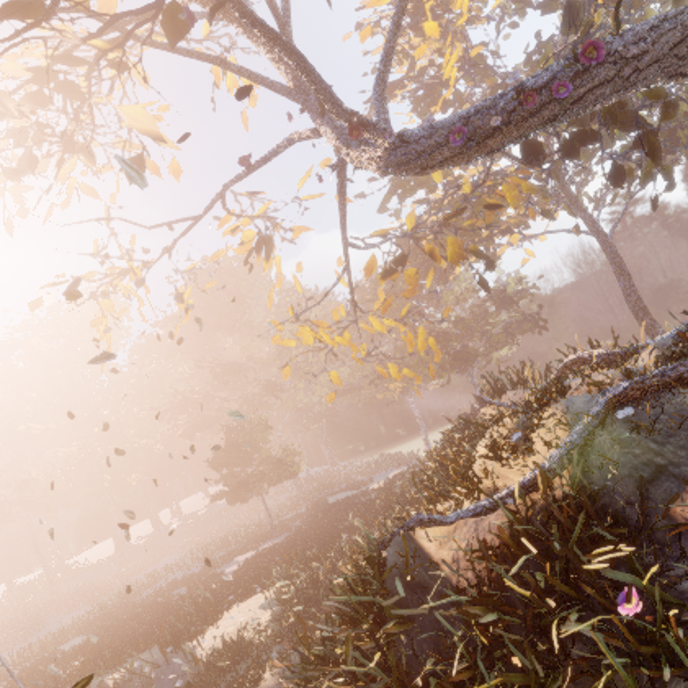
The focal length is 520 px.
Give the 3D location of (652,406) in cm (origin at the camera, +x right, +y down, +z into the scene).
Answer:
(468, 97, 802)

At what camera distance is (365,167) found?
1190cm

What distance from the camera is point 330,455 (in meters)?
78.8

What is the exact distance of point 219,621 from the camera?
69.2ft

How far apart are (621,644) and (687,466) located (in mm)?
2919

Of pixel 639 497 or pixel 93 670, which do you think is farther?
pixel 93 670

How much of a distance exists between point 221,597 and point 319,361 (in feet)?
107

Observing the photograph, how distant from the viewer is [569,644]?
20.2 feet

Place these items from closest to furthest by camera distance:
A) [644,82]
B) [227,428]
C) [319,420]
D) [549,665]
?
1. [549,665]
2. [644,82]
3. [227,428]
4. [319,420]

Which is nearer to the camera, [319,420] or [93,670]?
[93,670]

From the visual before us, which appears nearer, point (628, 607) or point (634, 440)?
point (628, 607)

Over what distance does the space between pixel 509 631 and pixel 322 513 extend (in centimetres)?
3266

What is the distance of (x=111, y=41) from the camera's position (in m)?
13.0

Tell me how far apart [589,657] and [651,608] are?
92cm

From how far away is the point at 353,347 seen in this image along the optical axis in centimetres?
1964

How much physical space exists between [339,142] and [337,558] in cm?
1601

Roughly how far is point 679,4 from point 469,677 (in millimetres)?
14583

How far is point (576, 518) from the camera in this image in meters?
6.71

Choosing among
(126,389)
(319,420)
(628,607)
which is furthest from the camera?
(319,420)

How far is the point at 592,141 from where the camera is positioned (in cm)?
1547

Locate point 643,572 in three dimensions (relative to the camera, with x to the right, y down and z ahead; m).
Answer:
(3.47, 2.68, 6.03)

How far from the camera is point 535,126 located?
31.2 feet

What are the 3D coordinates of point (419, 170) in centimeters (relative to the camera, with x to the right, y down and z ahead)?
(150, -346, 1080)
